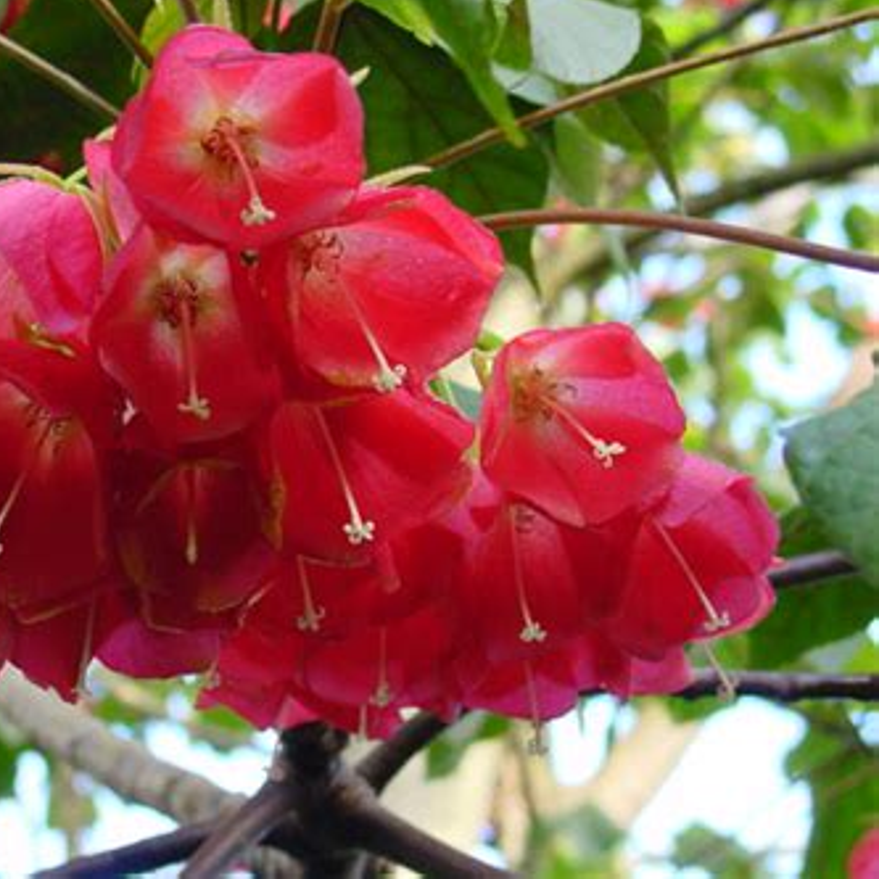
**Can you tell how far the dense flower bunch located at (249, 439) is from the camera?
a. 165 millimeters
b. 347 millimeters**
b

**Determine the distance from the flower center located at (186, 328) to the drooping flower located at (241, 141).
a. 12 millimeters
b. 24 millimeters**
b

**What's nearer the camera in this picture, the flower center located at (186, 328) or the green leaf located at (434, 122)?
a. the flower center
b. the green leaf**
a

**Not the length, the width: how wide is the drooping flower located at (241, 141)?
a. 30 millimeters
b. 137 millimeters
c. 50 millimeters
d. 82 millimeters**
a

